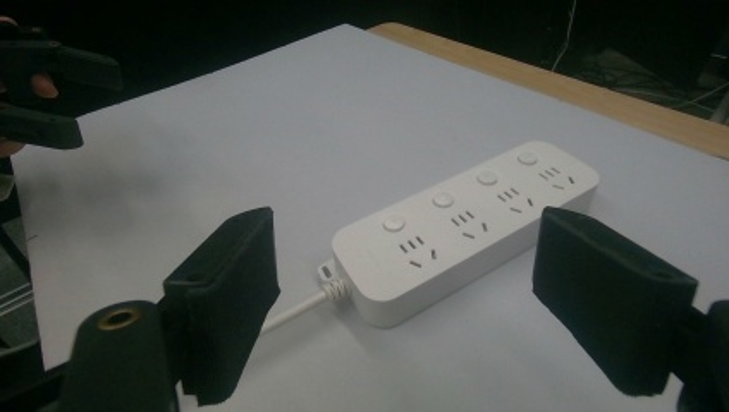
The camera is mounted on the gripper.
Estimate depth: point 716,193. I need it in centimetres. 29.8
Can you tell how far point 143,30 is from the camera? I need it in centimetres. 61.9
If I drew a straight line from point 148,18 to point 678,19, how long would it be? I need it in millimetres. 1967
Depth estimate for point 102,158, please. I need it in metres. 0.402
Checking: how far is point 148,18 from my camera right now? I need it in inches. 24.3
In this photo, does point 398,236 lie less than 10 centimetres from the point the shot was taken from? No
